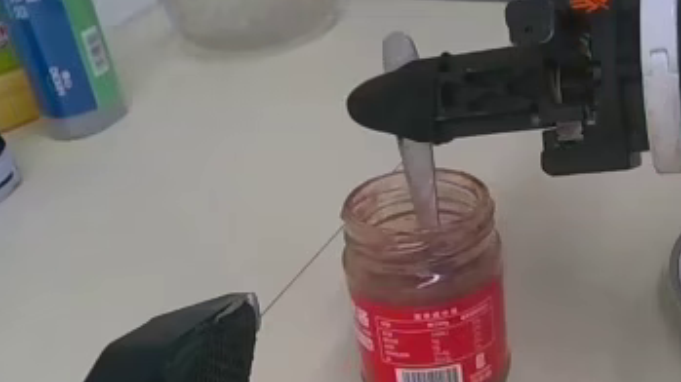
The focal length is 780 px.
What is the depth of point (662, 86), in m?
0.211
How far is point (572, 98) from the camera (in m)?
0.232
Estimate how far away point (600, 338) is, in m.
0.319
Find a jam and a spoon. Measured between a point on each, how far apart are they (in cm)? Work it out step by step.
Jam: at (424, 291), depth ≈ 24.9 cm
Spoon: at (416, 176), depth ≈ 26.3 cm
Offset across the image ≈ 3.8 cm
Depth offset = 26.3 - 24.9 = 1.4 cm
Total distance = √(offset across the image² + depth offset²) = √(3.8² + 1.4²) = 4.0 cm
